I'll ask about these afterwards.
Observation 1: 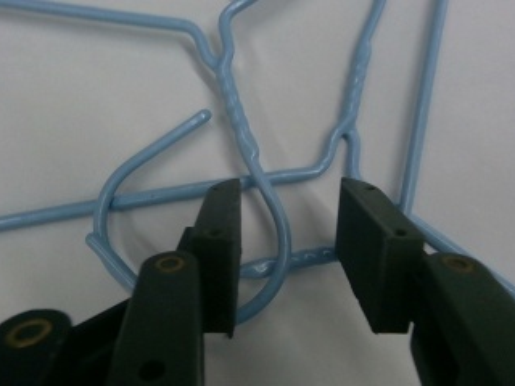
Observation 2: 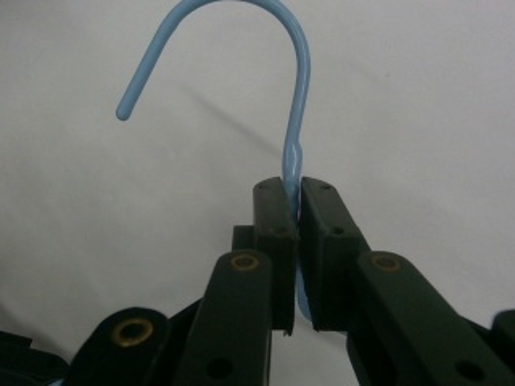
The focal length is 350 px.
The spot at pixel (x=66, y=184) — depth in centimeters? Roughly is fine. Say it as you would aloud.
seventeen centimetres
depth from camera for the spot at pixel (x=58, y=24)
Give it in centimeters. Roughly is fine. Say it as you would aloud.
nineteen centimetres
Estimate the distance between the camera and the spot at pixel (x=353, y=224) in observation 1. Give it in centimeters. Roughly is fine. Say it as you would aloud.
nine centimetres
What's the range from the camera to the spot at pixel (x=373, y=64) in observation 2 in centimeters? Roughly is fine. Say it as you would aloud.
seventeen centimetres
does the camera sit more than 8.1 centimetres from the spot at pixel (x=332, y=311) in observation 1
yes
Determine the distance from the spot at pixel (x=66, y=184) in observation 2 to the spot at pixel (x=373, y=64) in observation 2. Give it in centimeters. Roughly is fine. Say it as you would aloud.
sixteen centimetres
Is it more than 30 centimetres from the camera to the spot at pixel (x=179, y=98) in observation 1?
no
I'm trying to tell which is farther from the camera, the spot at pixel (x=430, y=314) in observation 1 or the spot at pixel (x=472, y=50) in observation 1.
the spot at pixel (x=472, y=50) in observation 1
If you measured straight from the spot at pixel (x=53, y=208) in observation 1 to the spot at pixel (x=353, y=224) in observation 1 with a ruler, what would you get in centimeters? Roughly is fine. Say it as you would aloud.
ten centimetres
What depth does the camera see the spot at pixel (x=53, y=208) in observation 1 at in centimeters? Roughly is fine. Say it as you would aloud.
twelve centimetres
